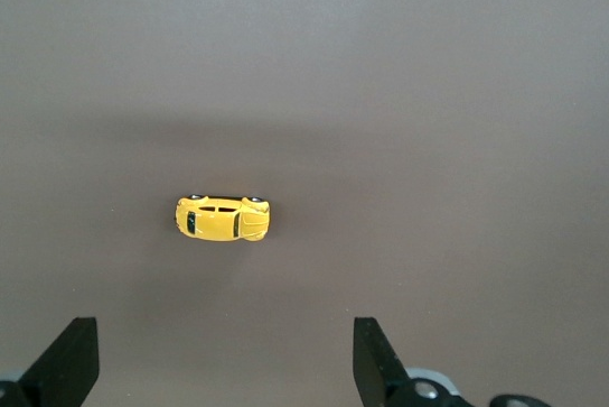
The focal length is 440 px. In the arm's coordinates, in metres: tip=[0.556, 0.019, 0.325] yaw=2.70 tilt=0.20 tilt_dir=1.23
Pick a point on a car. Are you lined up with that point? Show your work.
Car: pixel (223, 218)
Where the gripper would land: (238, 132)
Error right in the image: about -0.019 m
Error up in the image: about -0.084 m
Image right, in the arm's axes = (cos(yaw), sin(yaw)) = (cos(2.70), sin(2.70)) = (-0.904, 0.427)
Image up, in the arm's axes = (-sin(yaw), cos(yaw)) = (-0.427, -0.904)
Move = error right * image right + error up * image up = -0.019 * (-0.904, 0.427) + (-0.084) * (-0.427, -0.904) = (0.053, 0.068) m
Target = tip + move = (0.556, 0.019) + (0.053, 0.068) = (0.609, 0.087) m
Length of the move = sqrt(0.053^2 + 0.068^2) = 0.086 m
Lined up (within 0.02 m)? 0.086 >= 0.02, so no
